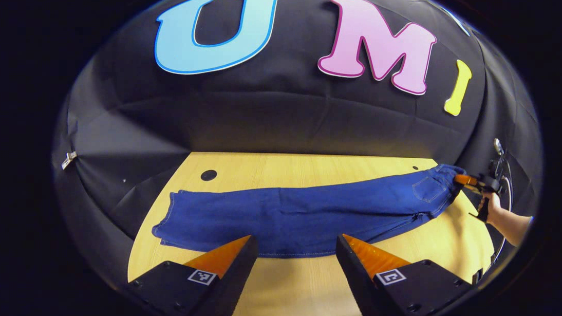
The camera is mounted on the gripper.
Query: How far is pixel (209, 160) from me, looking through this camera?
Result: 0.552 m
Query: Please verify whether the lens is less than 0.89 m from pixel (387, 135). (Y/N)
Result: Y
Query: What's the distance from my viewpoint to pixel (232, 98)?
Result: 0.379 m
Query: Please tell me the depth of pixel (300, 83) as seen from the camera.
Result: 0.348 m
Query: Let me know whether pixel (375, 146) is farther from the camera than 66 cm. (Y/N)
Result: N
